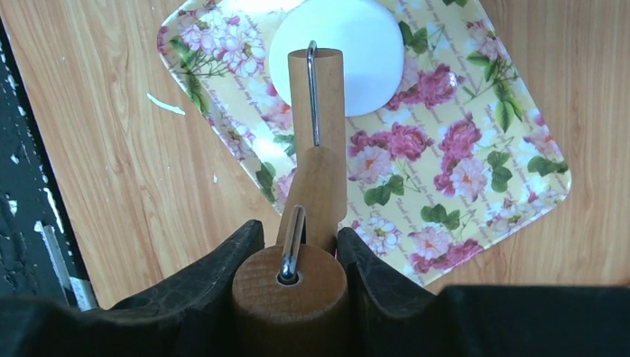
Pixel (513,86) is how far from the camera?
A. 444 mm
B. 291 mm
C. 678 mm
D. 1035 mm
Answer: B.
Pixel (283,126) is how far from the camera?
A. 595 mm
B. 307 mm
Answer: B.
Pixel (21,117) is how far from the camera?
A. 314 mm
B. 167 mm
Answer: A.
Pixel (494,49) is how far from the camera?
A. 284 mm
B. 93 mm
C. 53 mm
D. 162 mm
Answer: A.
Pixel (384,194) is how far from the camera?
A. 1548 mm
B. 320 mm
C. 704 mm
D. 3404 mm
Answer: B.
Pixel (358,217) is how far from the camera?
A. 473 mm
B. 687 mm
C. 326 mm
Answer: C.
